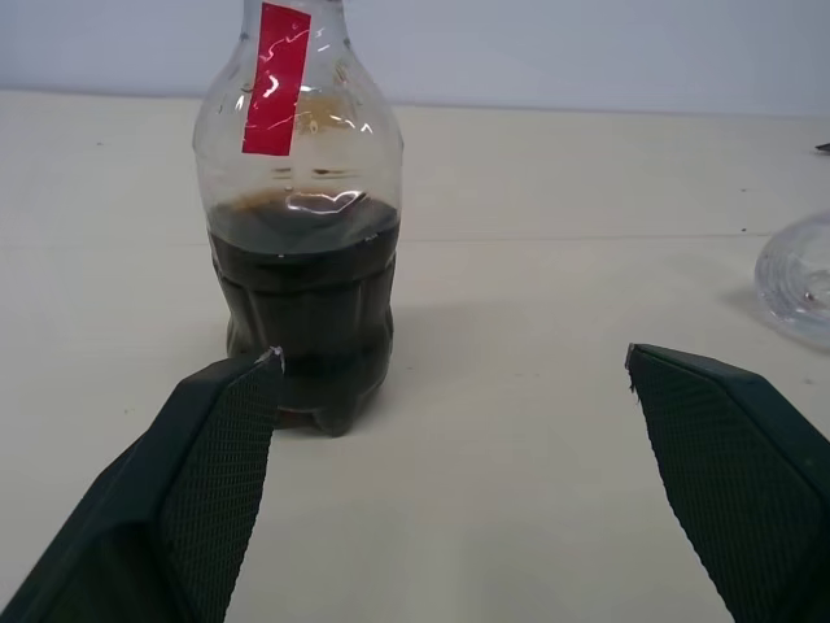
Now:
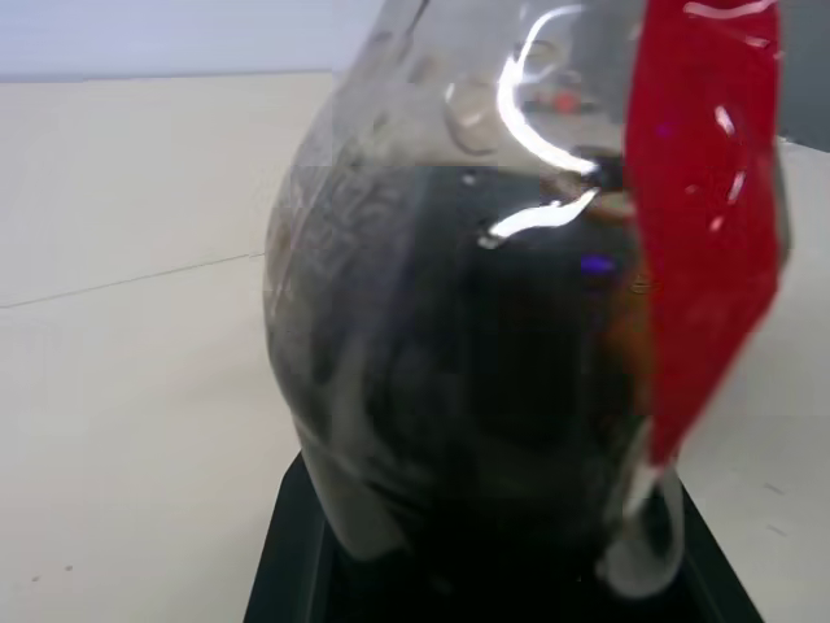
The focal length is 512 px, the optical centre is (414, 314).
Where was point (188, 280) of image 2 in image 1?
[532, 236]
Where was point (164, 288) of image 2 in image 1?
[516, 238]
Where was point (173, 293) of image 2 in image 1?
[524, 242]
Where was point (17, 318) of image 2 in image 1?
[428, 240]
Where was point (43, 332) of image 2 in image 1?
[447, 250]
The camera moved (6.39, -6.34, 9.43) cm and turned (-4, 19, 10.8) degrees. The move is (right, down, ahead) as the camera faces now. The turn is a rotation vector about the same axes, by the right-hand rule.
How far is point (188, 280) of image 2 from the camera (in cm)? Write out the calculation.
Match in image 1: (532, 236)
Lens distortion: small
Corrected for the turn = (532, 236) rotated by (4, -19, -10.8) degrees = (341, 196)
Shift in x = 341 - 188 = 153 px
Pixels from centre = 341 - 414 = -73 px
Depth = (focal length * move right - pixels from centre * move ahead) / shift = (512 * 6.39 - (-73) * 9.43) / 153 = (3271.68 - (-688.39)) / 153 = 3960.07 / 153 = 25.9 cm
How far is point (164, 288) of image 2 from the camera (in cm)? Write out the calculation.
Match in image 1: (516, 238)
Lens distortion: small
Corrected for the turn = (516, 238) rotated by (4, -19, -10.8) degrees = (326, 200)
Shift in x = 326 - 164 = 162 px
Pixels from centre = 326 - 414 = -88 px
Depth = (focal length * move right - pixels from centre * move ahead) / shift = (512 * 6.39 - (-88) * 9.43) / 162 = (3271.68 - (-829.84)) / 162 = 4101.52 / 162 = 25.3 cm
